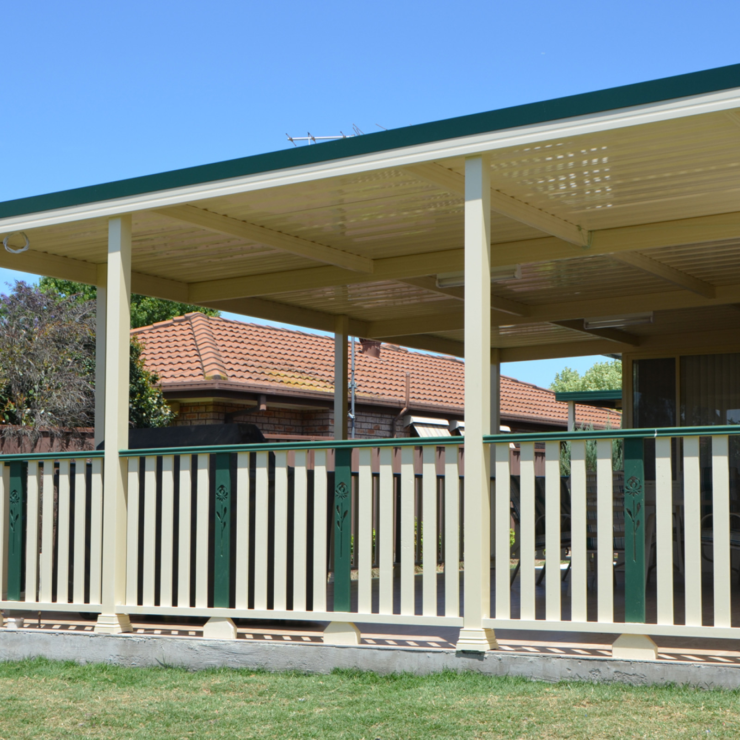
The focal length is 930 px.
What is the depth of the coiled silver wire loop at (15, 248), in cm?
696.5
